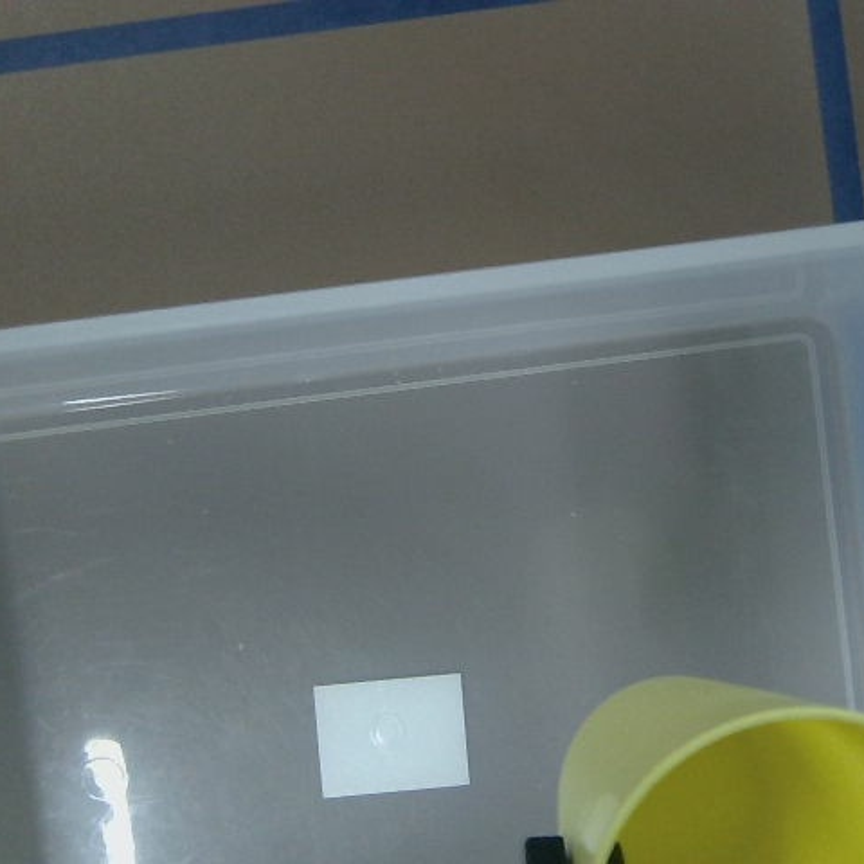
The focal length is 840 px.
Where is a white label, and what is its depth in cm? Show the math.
Position in the image: (391, 735)
Edge pixels: (316, 743), (465, 729)
Size in pixels = sqrt((465 - 316)**2 + (743 - 729)**2) = 150 px
Real size ~ 4.6 cm
Distance = focal length * real size / size in pixels = 840 * 4.6 / 150 = 25.8 cm
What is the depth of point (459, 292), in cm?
15.5
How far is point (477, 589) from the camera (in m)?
0.257
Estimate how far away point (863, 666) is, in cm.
26.1
